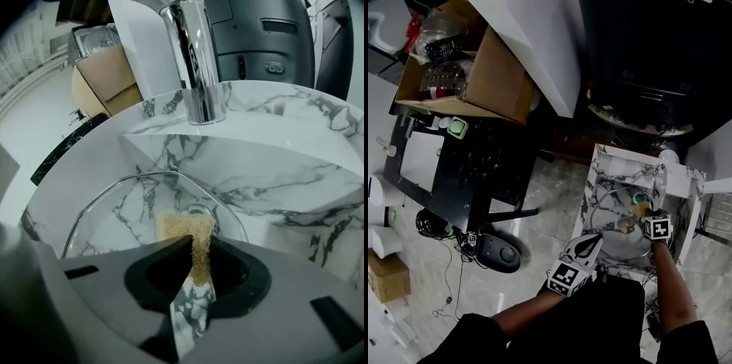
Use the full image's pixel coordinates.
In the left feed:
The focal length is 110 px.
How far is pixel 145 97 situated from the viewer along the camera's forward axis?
0.504 meters

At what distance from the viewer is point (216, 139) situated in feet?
0.291

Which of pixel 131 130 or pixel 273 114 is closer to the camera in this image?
pixel 273 114

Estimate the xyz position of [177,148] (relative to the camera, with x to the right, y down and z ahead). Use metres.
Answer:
(-0.007, -0.042, 0.133)

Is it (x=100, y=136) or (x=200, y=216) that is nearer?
(x=200, y=216)

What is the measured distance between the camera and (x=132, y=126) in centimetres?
22.6

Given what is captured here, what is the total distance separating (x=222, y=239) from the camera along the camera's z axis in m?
0.088

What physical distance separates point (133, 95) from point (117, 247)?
68.5cm

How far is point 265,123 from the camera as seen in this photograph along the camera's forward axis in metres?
0.082

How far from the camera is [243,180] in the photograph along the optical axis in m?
0.104

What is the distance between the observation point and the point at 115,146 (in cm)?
22.3

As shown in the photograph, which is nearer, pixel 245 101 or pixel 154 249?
pixel 154 249

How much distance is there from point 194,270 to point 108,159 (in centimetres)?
25.8

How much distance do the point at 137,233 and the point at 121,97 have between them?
0.636m

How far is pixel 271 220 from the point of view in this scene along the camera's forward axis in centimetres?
12.1

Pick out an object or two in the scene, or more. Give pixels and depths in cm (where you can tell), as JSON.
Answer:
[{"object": "marble sink", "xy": [289, 192], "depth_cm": 7.3}, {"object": "glass pot lid", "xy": [122, 213]}]

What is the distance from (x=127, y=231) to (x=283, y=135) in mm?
274

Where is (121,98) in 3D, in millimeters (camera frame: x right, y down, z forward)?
(-327, -427, 454)
